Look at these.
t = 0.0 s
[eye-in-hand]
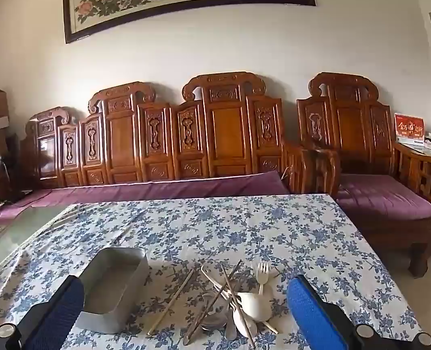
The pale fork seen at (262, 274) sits 0.482 metres from the camera.
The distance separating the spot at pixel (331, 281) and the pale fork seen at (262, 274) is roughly 0.151 metres.
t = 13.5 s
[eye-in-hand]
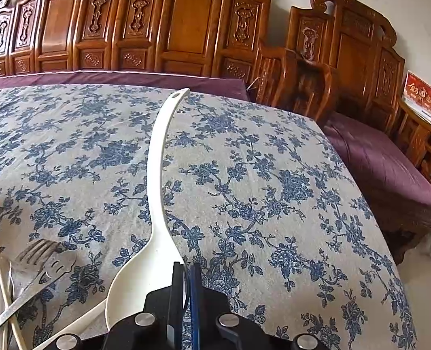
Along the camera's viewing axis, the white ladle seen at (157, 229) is 0.133 metres out.
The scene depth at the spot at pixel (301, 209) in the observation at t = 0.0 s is 0.772 metres.
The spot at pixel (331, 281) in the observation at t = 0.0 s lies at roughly 0.444 metres from the camera.
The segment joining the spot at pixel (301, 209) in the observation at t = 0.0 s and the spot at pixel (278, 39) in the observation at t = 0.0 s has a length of 1.211 metres.
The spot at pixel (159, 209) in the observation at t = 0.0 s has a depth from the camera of 0.847 metres.
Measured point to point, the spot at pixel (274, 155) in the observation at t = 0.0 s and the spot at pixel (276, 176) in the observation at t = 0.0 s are 0.163 metres apart.
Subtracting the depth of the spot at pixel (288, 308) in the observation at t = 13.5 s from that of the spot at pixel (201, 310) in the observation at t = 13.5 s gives -0.091 metres.
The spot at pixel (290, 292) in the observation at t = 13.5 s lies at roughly 0.184 metres from the camera.
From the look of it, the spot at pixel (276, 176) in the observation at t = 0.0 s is 1.405 metres from the camera.
